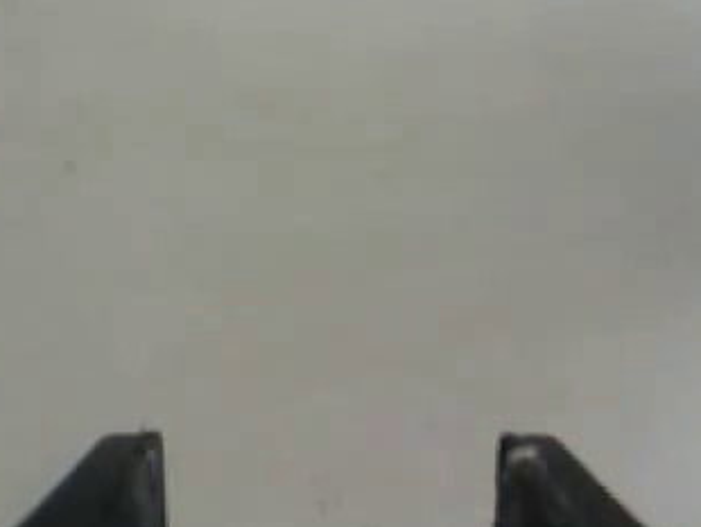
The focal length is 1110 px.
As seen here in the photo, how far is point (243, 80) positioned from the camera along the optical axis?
29.3 centimetres

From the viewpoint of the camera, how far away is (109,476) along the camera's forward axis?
0.341ft

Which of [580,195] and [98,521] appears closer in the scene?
[98,521]

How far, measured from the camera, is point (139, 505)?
10.2cm

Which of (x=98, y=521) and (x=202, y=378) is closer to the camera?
(x=98, y=521)

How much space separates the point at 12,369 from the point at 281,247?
0.072 metres

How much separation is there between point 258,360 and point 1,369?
0.062 meters

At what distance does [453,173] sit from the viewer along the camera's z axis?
0.300 meters

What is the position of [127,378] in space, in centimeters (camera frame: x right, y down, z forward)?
(-5.5, 2.8, 27.3)

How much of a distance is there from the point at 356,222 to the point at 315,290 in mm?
21

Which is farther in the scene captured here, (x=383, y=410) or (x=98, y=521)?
(x=383, y=410)

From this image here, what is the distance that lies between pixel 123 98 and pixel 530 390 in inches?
5.16

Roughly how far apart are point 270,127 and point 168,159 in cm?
2.8

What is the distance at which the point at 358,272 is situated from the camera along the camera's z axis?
289mm

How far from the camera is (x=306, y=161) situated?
0.957 feet

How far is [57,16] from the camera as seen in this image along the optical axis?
28.3 centimetres

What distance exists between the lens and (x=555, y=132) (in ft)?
1.022

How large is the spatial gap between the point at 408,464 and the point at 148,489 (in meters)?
0.183

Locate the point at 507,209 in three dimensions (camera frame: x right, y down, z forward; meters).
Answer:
(0.043, -0.015, 0.304)

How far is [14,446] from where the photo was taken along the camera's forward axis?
0.865 feet

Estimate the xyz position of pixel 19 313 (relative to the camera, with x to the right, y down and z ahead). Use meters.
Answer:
(-0.080, 0.012, 0.269)
